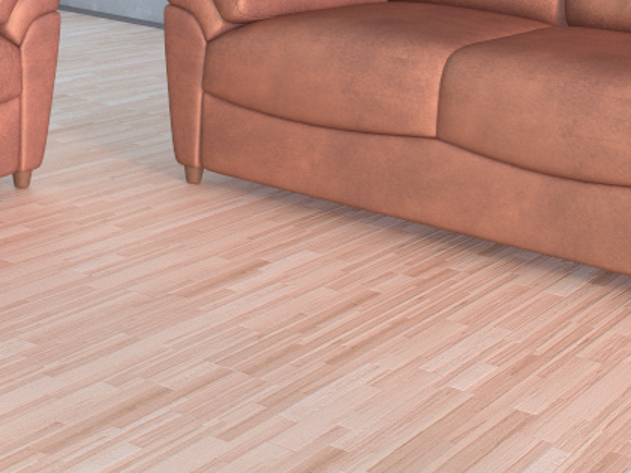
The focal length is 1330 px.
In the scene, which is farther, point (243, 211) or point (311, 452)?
point (243, 211)

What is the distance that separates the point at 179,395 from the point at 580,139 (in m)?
0.99

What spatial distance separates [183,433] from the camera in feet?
6.64

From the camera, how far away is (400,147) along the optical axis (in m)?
2.90

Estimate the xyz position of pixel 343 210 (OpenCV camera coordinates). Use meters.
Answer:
(0.07, -0.06, 3.16)

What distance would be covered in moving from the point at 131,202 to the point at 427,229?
0.69 m

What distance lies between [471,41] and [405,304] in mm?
676

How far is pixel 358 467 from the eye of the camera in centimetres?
195

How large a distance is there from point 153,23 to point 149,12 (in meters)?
0.05

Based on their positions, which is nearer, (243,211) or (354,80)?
(354,80)

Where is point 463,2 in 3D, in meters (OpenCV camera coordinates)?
(0.38, -0.61, 3.39)

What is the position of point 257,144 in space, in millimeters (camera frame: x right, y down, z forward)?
(-136, -217, 3121)

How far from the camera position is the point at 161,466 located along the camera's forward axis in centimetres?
192

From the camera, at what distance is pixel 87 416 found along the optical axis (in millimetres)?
2059

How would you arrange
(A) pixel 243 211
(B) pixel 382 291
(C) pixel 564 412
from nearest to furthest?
(C) pixel 564 412
(B) pixel 382 291
(A) pixel 243 211

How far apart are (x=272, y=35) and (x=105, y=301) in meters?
0.83

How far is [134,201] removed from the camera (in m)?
3.13

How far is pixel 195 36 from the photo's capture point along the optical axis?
315 cm

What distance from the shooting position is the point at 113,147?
359 cm

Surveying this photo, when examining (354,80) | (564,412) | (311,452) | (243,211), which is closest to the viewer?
(311,452)

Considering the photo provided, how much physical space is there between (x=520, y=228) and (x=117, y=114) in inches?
62.8

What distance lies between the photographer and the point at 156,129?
3809 mm
